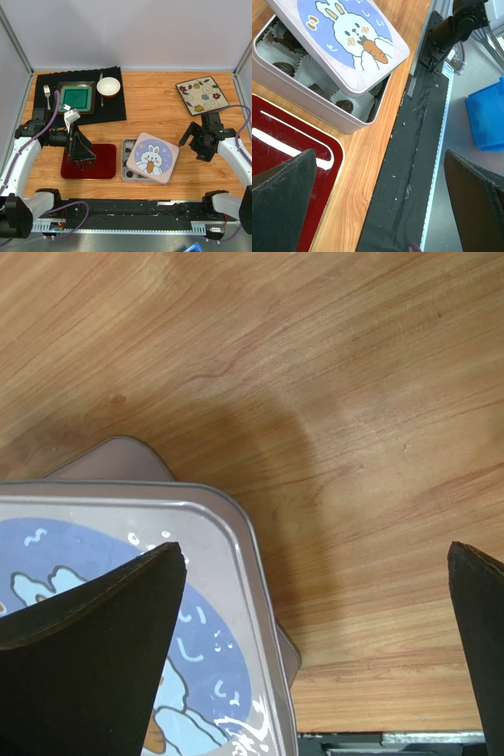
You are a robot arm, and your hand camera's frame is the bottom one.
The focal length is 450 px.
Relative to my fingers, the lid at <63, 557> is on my left.
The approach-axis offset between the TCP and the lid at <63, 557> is 2 centimeters.
